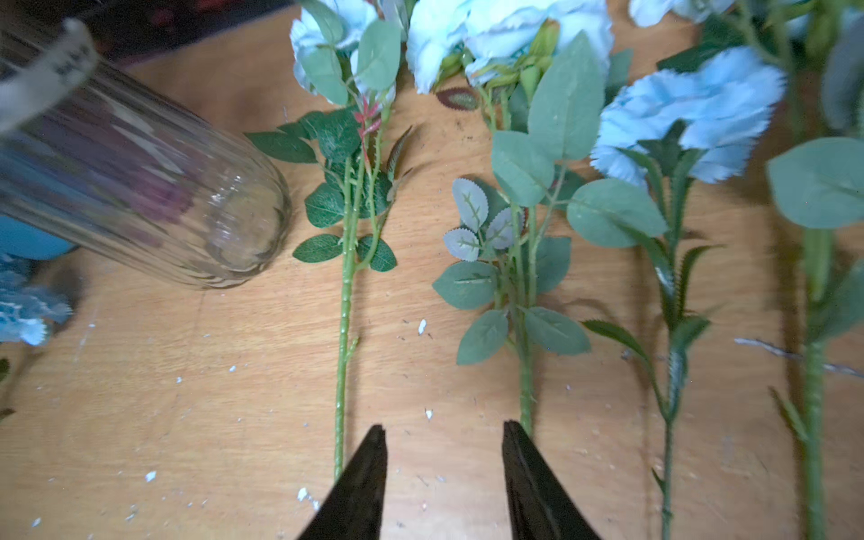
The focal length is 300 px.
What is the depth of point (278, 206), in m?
0.217
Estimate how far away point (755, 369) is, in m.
0.136
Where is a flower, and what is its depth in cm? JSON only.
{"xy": [721, 98], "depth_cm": 12.1}
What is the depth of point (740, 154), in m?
0.138
